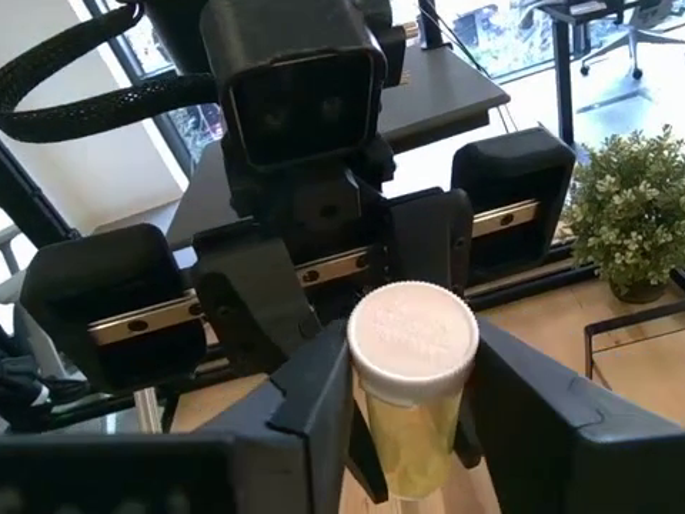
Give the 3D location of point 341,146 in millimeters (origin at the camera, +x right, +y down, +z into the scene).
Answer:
(0, -37, 154)

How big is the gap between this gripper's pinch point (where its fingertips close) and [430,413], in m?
0.020

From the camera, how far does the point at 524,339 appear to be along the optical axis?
58.8 cm

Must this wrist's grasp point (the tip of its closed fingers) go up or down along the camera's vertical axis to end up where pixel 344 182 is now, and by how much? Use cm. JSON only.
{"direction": "up", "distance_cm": 4.3}

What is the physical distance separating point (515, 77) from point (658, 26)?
99.3 centimetres

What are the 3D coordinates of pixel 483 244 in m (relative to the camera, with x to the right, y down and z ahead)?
(0.057, -0.005, 0.182)

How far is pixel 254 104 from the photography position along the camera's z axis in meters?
0.133

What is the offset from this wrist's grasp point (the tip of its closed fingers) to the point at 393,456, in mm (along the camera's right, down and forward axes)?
(-5, 30, 4)

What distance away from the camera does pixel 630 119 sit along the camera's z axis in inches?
97.77

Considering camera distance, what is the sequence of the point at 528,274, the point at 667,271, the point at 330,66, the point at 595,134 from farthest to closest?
the point at 595,134 → the point at 528,274 → the point at 667,271 → the point at 330,66

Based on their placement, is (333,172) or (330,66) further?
(333,172)

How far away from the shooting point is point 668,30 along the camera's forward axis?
2.956m

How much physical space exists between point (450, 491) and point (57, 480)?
0.506m

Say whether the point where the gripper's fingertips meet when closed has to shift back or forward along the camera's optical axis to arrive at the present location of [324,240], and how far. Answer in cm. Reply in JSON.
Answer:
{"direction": "forward", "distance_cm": 5.0}

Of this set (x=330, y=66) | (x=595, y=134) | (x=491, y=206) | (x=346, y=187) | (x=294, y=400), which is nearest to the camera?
(x=294, y=400)

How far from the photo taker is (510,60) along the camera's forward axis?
3040 millimetres

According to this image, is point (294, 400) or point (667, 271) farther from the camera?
point (667, 271)

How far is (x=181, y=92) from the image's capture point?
16.9 centimetres

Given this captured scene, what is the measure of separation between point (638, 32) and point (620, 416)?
3.806m

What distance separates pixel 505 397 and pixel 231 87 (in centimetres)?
10.3

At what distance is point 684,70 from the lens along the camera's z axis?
269.0 centimetres

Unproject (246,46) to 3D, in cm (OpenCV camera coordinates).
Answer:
(-2.6, -5.7, 12.6)

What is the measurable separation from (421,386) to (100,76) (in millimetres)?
3556

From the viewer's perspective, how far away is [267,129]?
0.141 m

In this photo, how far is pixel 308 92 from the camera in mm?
134

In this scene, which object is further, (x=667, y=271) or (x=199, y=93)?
(x=667, y=271)

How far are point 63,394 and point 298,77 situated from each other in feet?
2.689
